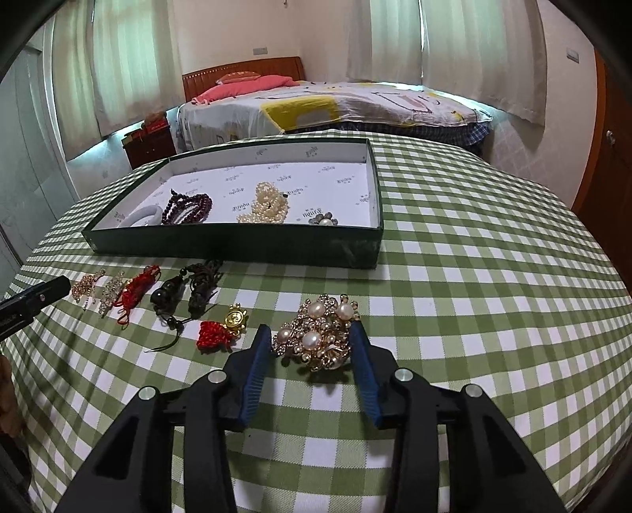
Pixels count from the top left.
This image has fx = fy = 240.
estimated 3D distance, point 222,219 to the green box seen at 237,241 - 7 cm.
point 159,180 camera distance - 32 cm.
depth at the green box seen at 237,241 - 16 cm.
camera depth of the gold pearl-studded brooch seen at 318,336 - 11 cm.
